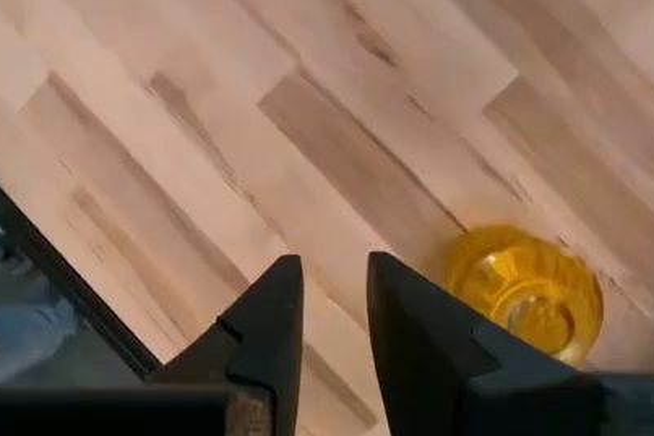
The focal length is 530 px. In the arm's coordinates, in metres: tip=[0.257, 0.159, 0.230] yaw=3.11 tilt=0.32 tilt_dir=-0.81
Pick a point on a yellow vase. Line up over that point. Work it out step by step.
Yellow vase: pixel (513, 276)
Spot straight below the gripper: (386, 165)
Gap right in the picture ~ 0.064 m
Gap up in the picture ~ -0.044 m
Picture right, in the arm's axes = (cos(yaw), sin(yaw)) = (cos(3.11), sin(3.11)) = (-1.000, 0.032)
Picture up, in the arm's axes = (-sin(yaw), cos(yaw)) = (-0.032, -1.000)
Move = gap right * picture right + gap up * picture up = 0.064 * (-1.000, 0.032) + (-0.044) * (-0.032, -1.000) = (-0.063, 0.046) m
Target = tip + move = (0.257, 0.159) + (-0.063, 0.046) = (0.194, 0.205) m
Distance to move = sqrt((-0.063)**2 + 0.046**2) = 0.078 m
Lined up already (within 0.02 m)? 0.078 >= 0.02, so no
